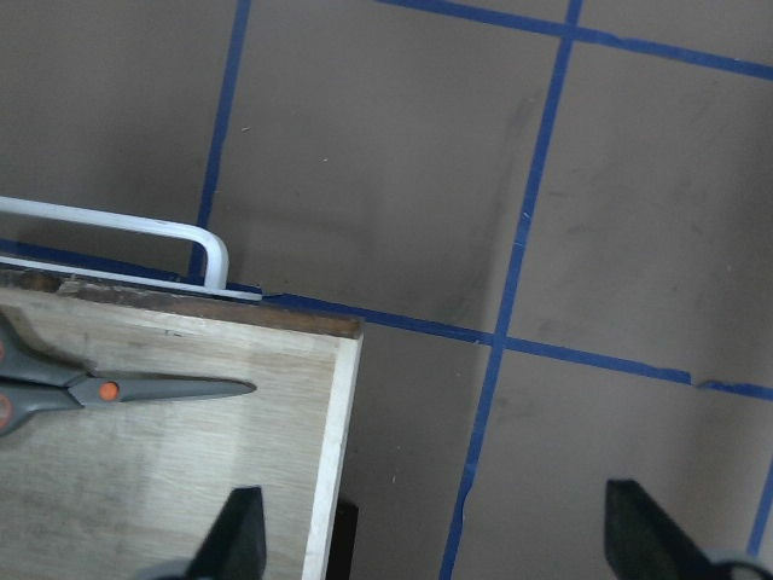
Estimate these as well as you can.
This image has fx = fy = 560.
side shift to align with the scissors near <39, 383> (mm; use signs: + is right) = -212
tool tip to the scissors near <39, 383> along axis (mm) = 155
